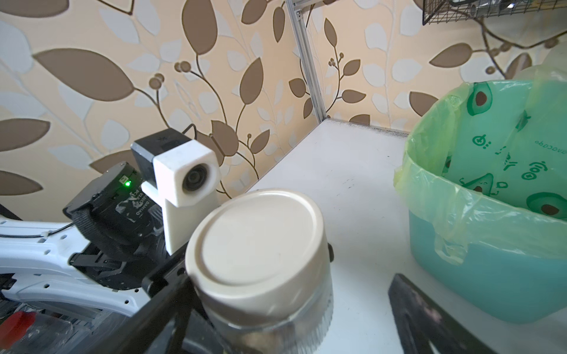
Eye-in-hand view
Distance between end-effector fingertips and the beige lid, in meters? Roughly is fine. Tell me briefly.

0.02 meters from the fingertips.

